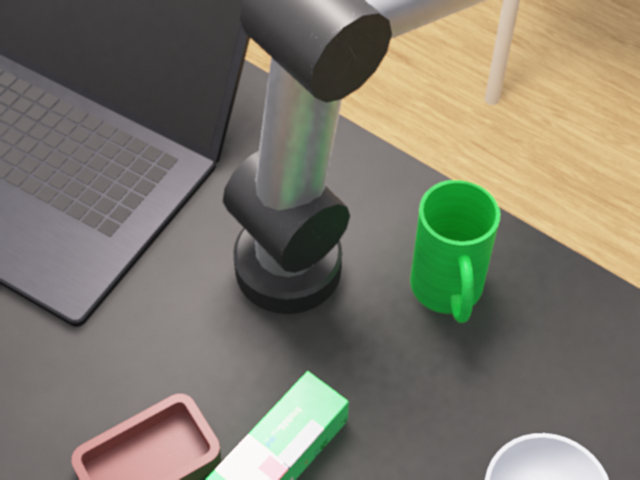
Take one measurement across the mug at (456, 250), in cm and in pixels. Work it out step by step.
Physical size ≈ 6.6 cm
Edges: (415, 240), (489, 258)
Apparent size = √((489 − 415)² + (258 − 240)²) = 76 px
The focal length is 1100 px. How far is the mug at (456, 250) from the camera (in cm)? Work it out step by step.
Depth = focal length × physical size ÷ apparent size = 1100 × 6.6 ÷ 76 = 95.5 cm
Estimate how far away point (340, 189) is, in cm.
109.6
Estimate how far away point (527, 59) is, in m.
2.140
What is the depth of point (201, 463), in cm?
90.7
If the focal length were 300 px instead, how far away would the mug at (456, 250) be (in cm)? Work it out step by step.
Depth = focal length × physical size ÷ apparent size = 300 × 6.6 ÷ 76 = 26.1 cm
